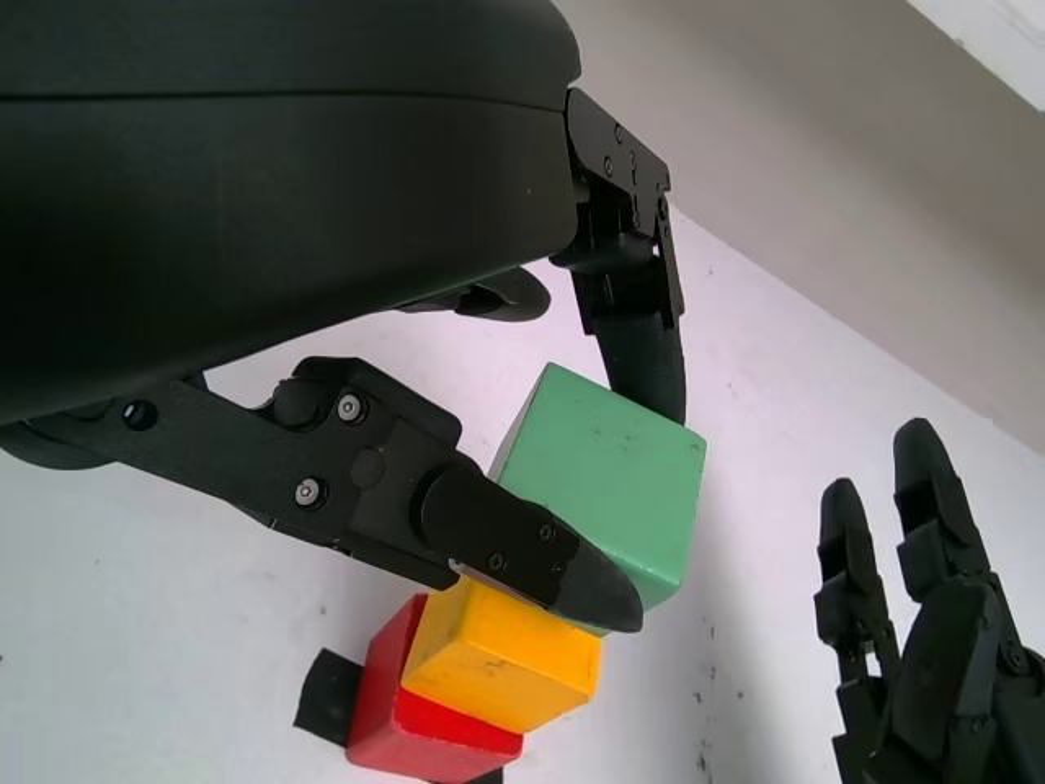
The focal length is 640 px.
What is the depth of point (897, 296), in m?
0.655
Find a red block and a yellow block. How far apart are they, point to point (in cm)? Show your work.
Red block: at (409, 735), depth ≈ 19.5 cm
Yellow block: at (492, 657), depth ≈ 17.3 cm
Difference in the image plane ≈ 4.3 cm
Depth difference = 19.5 - 17.3 = 2.2 cm
Total distance = √(difference in the image plane² + depth difference²) = √(4.3² + 2.2²) = 4.8 cm
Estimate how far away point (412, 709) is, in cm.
19.8
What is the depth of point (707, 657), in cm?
32.4
